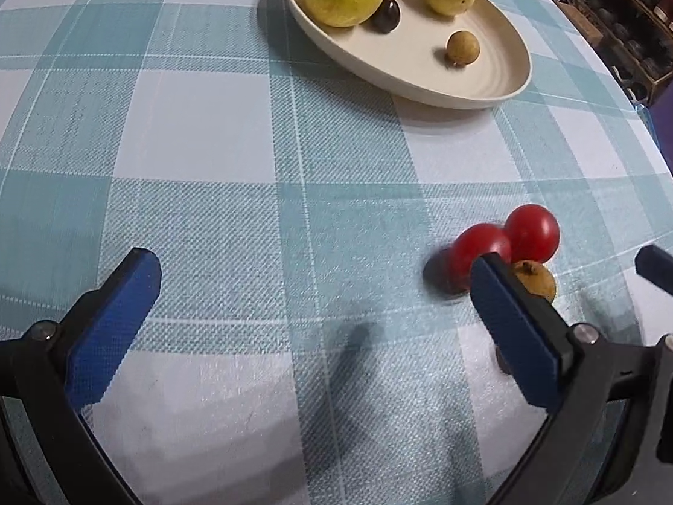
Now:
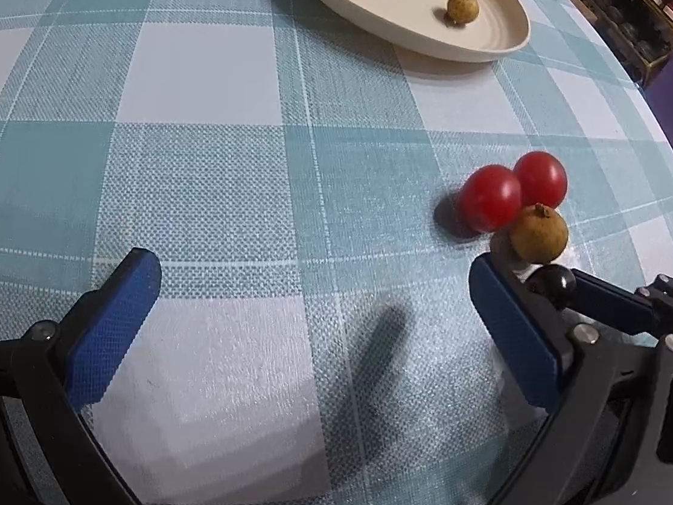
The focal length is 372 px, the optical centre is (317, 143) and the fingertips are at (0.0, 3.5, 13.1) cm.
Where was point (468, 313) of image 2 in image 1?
[451, 367]
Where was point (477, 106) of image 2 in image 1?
[474, 154]
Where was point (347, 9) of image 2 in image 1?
[344, 58]
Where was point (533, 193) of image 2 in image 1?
[523, 249]
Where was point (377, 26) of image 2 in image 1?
[374, 75]
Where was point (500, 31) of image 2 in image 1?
[501, 69]
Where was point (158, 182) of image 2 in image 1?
[154, 240]
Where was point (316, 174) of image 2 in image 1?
[307, 234]
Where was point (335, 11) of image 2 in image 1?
[332, 58]
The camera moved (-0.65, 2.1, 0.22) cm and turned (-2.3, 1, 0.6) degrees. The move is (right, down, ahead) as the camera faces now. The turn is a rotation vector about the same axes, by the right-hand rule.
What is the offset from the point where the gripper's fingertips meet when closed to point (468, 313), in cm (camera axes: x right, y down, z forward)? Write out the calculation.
Same point in image 1: (451, 367)
Lens distortion: too large to triangulate
Depth by eye ≈ 14.2 cm
Right of the camera ≈ 6.7 cm
Down from the camera ≈ 7.5 cm
From the fingertips = (right, down, depth) - fingertips = (6.7, 7.5, 14.2) - (0.0, 3.5, 13.1) = (6.7, 4.0, 1.1) cm
Between the fingers? no
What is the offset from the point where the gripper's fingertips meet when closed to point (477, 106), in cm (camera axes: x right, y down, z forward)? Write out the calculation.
Same point in image 1: (474, 154)
Lens distortion: too large to triangulate
Depth by eye ≈ 22.2 cm
Right of the camera ≈ 10.3 cm
Down from the camera ≈ -2.4 cm
From the fingertips = (right, down, depth) - fingertips = (10.3, -2.4, 22.2) - (0.0, 3.5, 13.1) = (10.3, -5.9, 9.1) cm
Between the fingers? no
